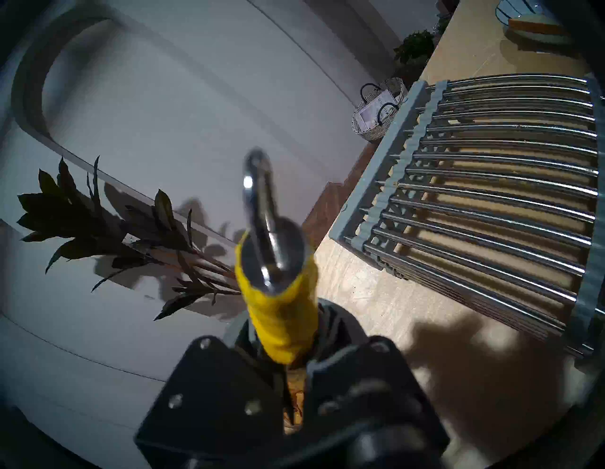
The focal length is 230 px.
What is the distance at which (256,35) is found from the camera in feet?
3.851

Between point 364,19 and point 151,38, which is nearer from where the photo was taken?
point 151,38

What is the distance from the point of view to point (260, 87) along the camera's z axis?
4.201ft

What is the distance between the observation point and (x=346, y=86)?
172.1 centimetres

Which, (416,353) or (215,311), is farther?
(215,311)

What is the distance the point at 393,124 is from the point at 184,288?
1.301 metres

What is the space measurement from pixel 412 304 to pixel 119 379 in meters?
2.105

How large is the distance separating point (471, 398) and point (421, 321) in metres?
0.081

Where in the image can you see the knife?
(278,291)

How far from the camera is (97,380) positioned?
1.252 meters

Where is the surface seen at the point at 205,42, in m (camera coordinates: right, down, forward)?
(-0.495, -1.025, 1.074)

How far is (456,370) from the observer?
170mm

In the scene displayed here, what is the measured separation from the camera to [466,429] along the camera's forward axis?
5.43 inches

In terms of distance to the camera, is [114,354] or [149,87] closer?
[149,87]

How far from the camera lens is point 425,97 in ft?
0.776

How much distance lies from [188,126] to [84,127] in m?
0.611

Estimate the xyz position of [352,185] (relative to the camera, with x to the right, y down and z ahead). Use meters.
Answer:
(0.401, -0.339, 1.642)

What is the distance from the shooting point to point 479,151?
9.19 inches
